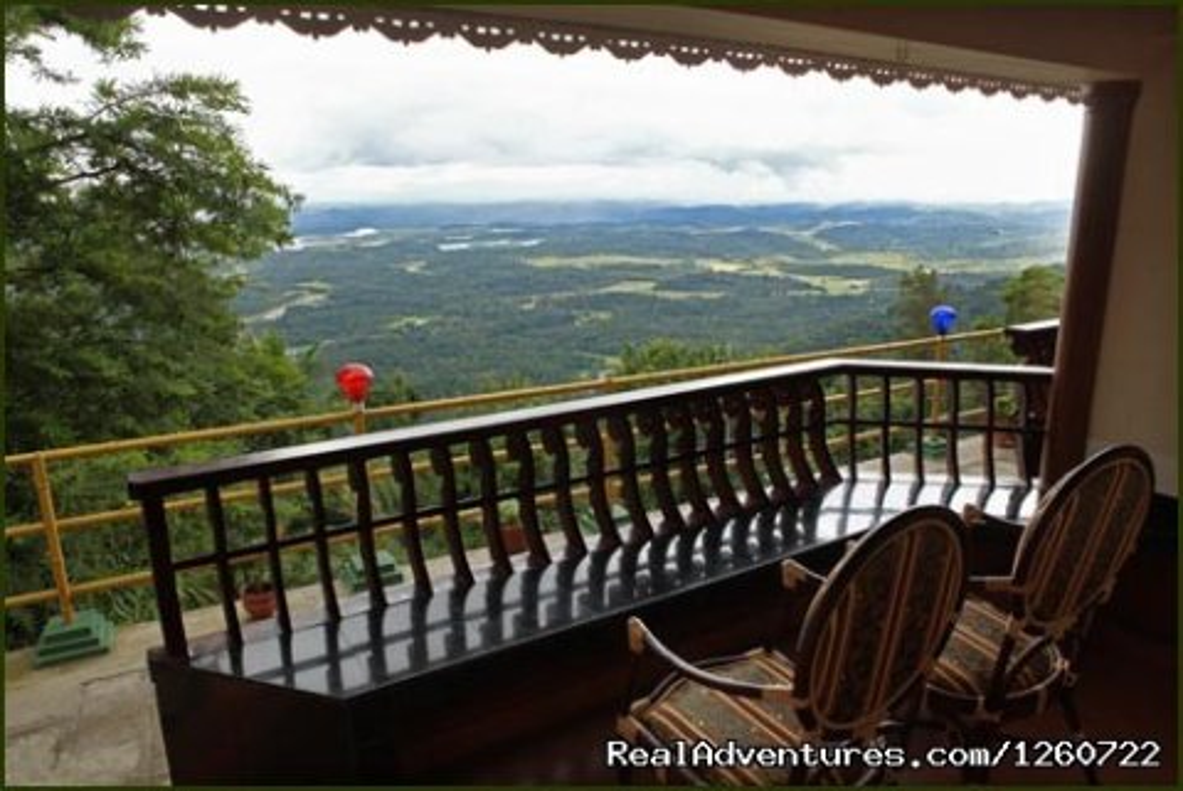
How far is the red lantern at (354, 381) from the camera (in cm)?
402.3
